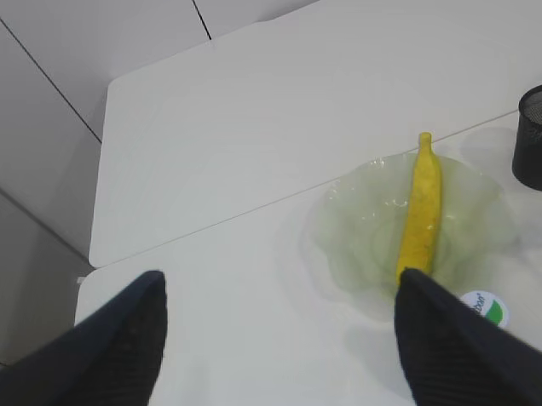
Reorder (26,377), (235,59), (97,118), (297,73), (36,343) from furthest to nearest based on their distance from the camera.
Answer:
(36,343)
(97,118)
(235,59)
(297,73)
(26,377)

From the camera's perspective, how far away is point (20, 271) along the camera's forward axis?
48.39 inches

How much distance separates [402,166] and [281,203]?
0.187 metres

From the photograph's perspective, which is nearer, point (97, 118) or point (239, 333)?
point (239, 333)

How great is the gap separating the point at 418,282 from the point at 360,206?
461 mm

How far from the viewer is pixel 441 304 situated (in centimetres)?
9.6

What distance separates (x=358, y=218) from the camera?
56.0 cm

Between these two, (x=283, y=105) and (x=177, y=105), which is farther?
(x=177, y=105)

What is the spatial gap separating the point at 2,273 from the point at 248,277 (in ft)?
3.035

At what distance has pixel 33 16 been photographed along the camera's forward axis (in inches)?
35.96

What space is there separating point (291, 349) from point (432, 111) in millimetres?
432

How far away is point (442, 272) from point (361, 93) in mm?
385

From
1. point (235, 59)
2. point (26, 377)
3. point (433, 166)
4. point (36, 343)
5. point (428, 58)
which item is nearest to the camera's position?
point (26, 377)

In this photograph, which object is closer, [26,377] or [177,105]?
[26,377]

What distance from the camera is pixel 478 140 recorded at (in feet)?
1.988

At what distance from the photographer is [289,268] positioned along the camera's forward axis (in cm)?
56.2

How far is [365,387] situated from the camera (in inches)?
17.44

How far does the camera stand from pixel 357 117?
71.2 centimetres

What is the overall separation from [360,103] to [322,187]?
7.76 inches

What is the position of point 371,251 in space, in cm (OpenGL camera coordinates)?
(12.8, -6.2, -53.8)

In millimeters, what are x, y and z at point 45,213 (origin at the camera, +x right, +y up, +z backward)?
(-699, -31, -1316)

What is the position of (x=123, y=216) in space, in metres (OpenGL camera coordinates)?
(-0.254, -0.023, -0.729)

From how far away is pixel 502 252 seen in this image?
491 millimetres
